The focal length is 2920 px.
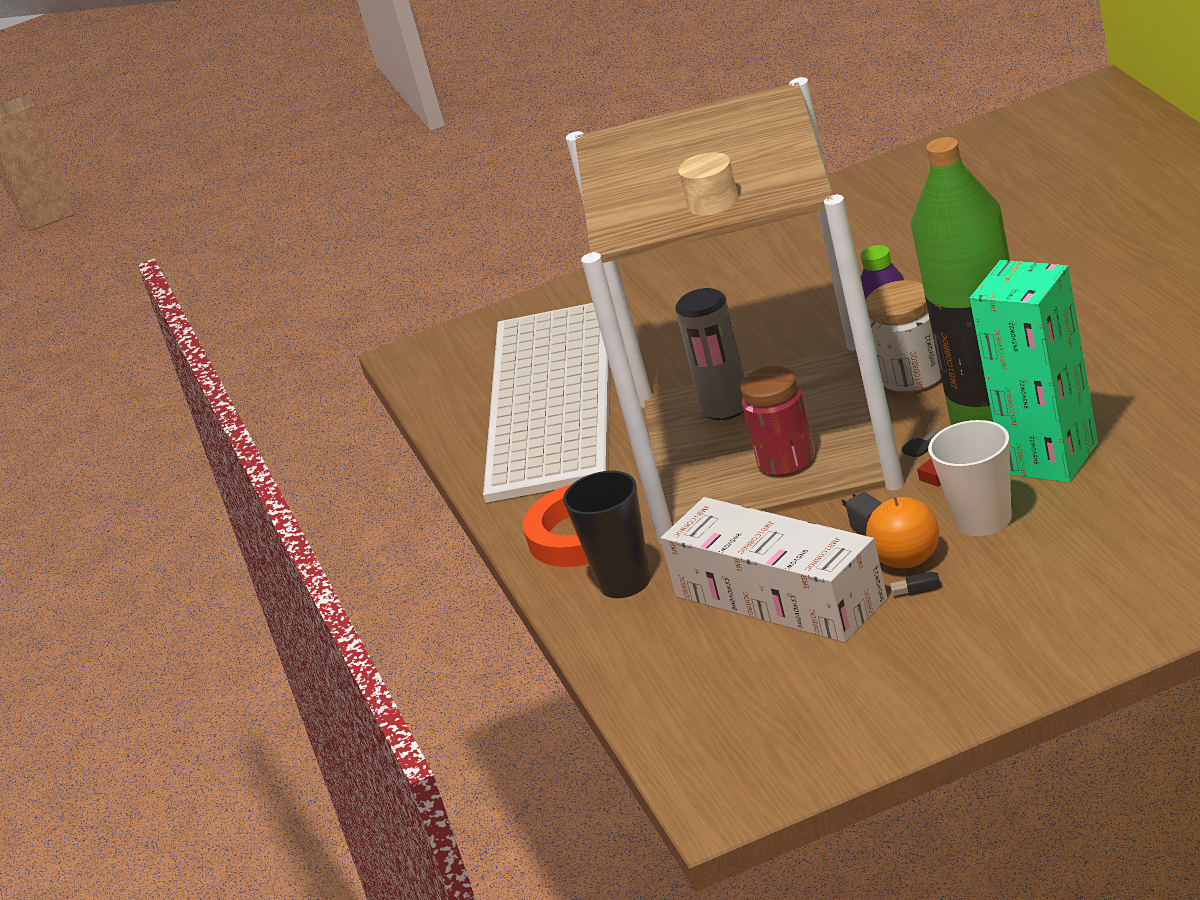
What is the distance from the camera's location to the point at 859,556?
2672mm

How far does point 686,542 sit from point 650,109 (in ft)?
10.565

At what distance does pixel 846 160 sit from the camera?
18.020 ft

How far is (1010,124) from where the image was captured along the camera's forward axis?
136.17 inches

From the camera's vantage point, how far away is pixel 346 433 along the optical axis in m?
5.070

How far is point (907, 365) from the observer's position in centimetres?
298.8

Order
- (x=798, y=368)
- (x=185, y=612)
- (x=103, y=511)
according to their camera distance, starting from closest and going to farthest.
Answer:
(x=798, y=368) < (x=185, y=612) < (x=103, y=511)

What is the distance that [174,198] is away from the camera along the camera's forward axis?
6046 mm

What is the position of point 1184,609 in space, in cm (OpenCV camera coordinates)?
(52.2, 14.2, 260.5)

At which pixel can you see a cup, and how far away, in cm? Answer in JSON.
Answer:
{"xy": [610, 531], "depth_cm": 277.2}

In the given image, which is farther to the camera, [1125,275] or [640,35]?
[640,35]

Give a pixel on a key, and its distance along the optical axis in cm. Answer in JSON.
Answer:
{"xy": [918, 445], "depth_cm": 292.0}

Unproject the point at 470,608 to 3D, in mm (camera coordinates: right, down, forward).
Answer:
(-201, 246, 4529)

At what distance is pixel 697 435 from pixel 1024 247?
46.0cm

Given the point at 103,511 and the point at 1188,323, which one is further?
the point at 103,511

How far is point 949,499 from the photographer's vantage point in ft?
9.062

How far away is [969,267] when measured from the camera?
2800 mm

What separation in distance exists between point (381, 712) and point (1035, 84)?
344.5 centimetres

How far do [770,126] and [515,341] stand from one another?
0.513 m
